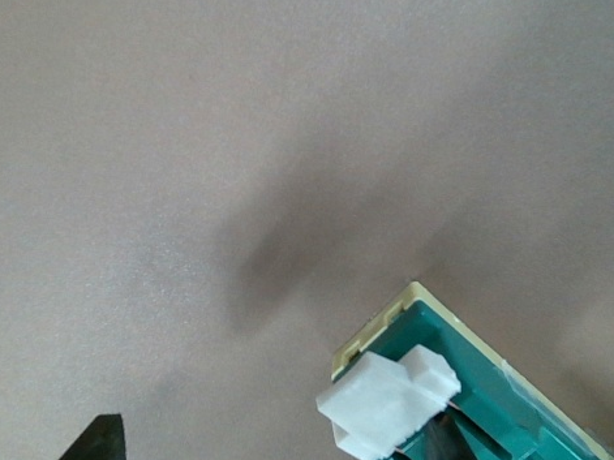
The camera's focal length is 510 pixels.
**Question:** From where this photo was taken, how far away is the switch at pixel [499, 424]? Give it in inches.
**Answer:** 5 in

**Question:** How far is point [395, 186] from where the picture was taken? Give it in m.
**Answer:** 0.17 m

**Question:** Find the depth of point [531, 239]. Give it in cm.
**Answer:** 17 cm

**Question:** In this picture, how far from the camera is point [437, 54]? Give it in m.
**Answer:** 0.16 m

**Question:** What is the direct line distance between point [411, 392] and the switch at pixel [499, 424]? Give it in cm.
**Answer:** 3 cm

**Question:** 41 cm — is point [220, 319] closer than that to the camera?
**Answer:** yes

